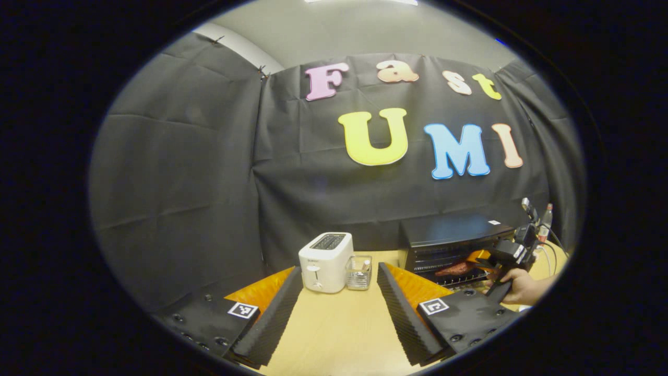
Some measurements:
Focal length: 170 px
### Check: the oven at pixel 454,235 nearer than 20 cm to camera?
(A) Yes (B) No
(B) No

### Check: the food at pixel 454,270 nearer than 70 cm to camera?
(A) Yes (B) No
(A) Yes

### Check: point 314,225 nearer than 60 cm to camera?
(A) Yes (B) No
(B) No

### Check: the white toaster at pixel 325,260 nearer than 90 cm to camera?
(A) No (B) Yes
(B) Yes

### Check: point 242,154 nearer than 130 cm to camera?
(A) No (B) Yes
(B) Yes

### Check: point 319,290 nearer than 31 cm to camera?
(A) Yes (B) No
(B) No

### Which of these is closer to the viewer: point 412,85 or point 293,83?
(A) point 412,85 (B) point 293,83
(A) point 412,85

